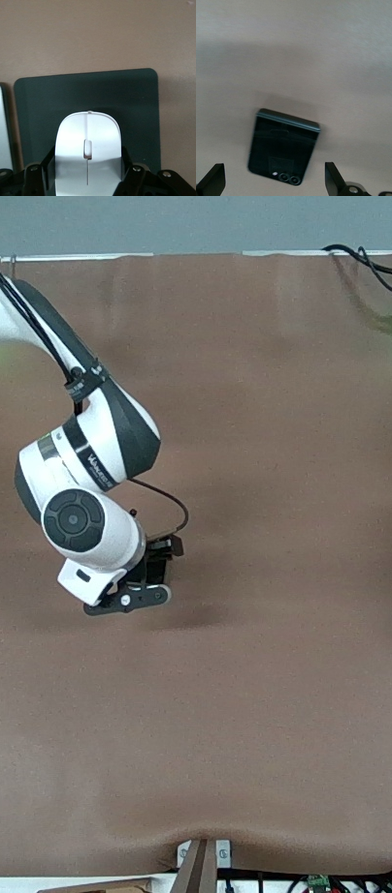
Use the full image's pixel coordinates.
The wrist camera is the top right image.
| fingertips → the black folded phone at (283, 149) | 0.027 m |
